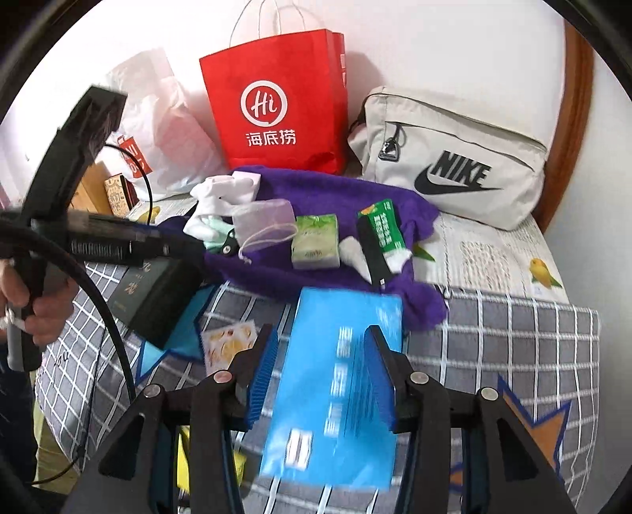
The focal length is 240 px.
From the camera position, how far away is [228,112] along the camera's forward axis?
1.130 ft

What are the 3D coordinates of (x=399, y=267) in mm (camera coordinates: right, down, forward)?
(80, -2, 239)

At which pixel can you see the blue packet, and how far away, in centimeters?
(339,375), 15.6 centimeters

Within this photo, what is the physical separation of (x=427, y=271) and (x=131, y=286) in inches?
14.04

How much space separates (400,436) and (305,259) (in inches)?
8.09

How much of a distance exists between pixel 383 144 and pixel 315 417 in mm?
362

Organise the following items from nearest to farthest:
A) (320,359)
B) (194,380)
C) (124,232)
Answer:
(124,232)
(320,359)
(194,380)

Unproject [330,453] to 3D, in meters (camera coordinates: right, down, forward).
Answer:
(0.006, 0.116, 0.121)

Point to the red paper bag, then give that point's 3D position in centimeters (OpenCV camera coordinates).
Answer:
[276, 103], at (-7.1, -26.3, 31.8)

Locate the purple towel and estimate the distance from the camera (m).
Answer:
[316,185], 0.385 m

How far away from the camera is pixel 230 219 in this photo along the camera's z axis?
0.341 m

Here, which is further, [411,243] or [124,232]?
[411,243]

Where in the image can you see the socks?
[221,194]

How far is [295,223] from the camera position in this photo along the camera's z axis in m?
0.308

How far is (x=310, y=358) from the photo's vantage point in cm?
16.8

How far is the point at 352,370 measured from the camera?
0.157 metres

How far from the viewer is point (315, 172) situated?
14.97 inches

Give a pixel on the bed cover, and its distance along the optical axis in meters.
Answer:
[513,336], 0.202 meters

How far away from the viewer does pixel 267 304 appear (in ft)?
0.875

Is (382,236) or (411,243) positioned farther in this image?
(382,236)

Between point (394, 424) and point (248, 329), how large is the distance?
0.208m

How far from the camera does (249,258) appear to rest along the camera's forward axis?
0.945 feet

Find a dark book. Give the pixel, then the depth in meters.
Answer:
(154,292), 0.217 meters
